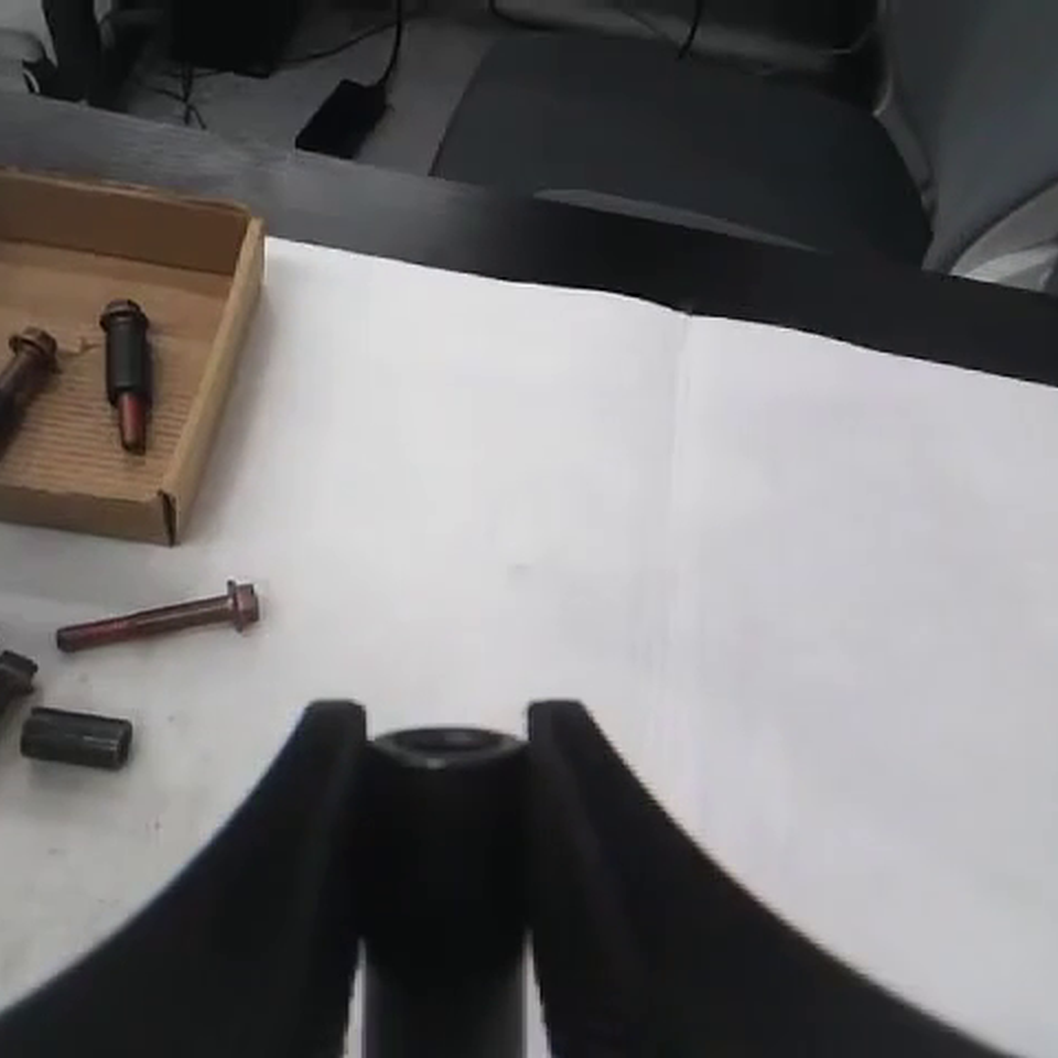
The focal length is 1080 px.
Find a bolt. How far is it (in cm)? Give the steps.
Position in the image: (236, 607)
Opposite edges: (73, 651), (257, 600)
Size in the image = √((257 - 73)² + (651 - 600)²) = 191 px
Physical size ≈ 7.2 cm
Distance = focal length × physical size / size in the image = 1080 × 7.2 / 191 = 40.7 cm
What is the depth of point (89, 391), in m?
0.476
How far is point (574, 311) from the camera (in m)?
0.525
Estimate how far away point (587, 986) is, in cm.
8.4
